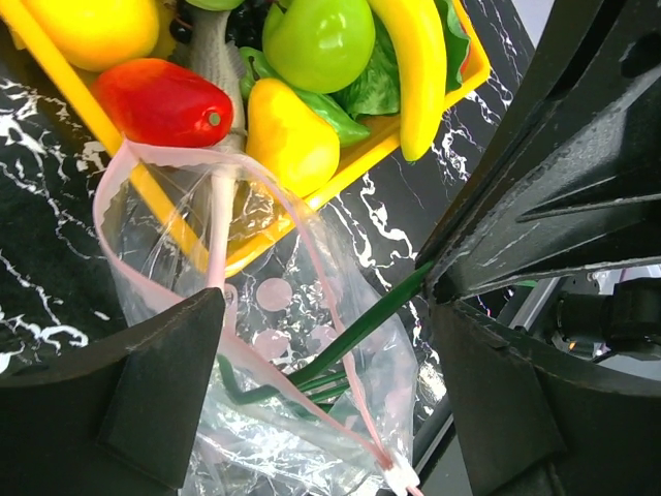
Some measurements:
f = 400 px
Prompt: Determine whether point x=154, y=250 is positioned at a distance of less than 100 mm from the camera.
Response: No.

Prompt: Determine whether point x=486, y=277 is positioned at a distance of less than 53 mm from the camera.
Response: No.

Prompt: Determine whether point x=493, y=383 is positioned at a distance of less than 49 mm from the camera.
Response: No.

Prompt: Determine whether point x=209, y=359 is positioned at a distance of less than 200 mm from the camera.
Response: Yes.

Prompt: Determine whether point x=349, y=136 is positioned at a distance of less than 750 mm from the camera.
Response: Yes.

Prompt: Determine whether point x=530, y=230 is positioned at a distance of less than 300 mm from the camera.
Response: Yes.

